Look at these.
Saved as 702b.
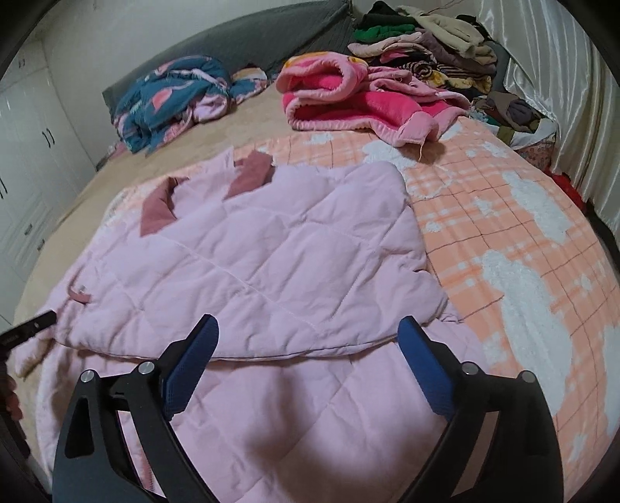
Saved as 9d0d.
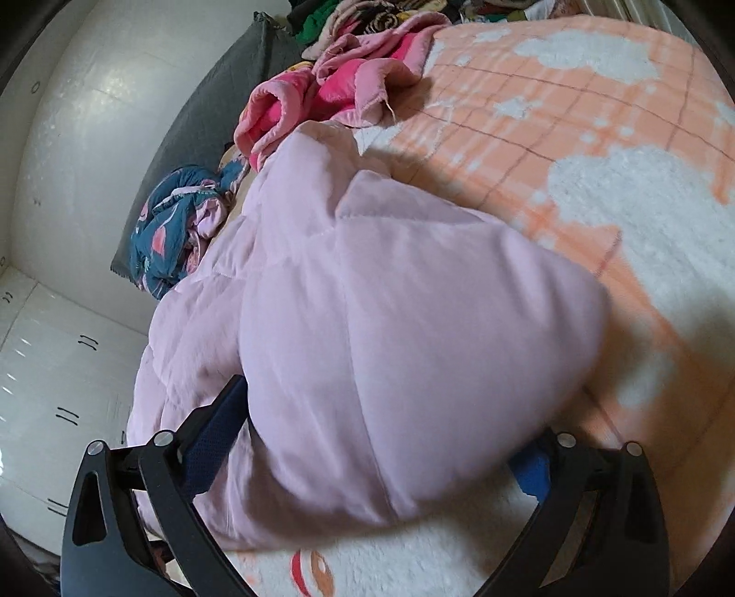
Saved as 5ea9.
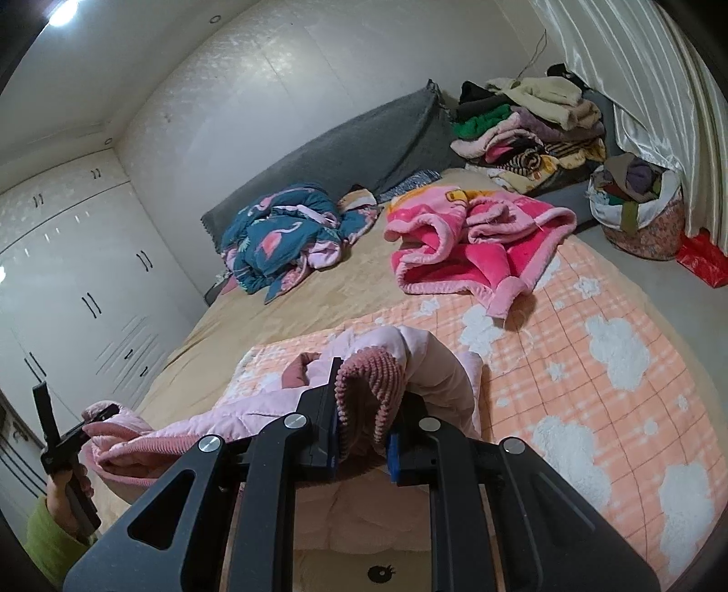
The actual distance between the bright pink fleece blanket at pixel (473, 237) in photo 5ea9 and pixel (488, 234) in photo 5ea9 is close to 4cm.
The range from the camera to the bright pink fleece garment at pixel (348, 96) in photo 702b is 44cm.
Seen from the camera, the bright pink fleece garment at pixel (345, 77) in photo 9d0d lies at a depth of 28cm.
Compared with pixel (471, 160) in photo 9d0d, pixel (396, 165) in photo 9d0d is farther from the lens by 6cm.
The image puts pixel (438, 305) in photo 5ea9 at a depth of 60cm.
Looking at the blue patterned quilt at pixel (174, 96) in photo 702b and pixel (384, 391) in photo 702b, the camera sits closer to pixel (384, 391) in photo 702b.
